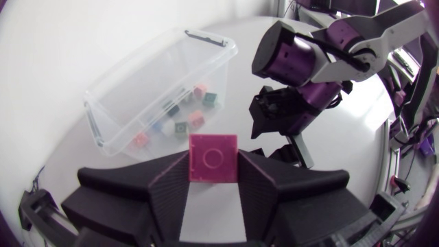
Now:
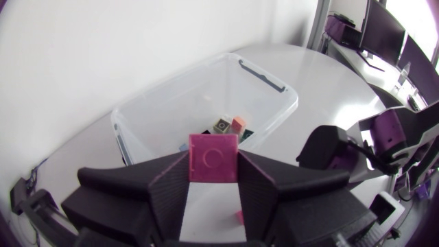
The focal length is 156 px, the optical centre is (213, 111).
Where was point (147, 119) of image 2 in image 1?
[113, 95]
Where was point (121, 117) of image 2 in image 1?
[90, 96]
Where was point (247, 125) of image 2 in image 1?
[208, 88]
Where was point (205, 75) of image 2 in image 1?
[157, 50]
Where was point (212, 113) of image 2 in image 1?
[174, 84]
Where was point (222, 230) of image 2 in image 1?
[194, 192]
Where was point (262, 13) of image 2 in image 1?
out of view
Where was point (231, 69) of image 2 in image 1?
[180, 40]
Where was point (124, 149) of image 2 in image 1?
[90, 117]
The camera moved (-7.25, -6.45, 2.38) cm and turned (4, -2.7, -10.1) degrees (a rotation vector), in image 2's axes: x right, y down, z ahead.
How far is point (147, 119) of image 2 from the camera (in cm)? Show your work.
In image 1: (113, 95)
Lens distortion: too large to triangulate
Depth ≈ 27.8 cm
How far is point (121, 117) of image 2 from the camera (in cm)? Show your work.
In image 1: (90, 96)
Lens distortion: too large to triangulate
Depth ≈ 23.2 cm
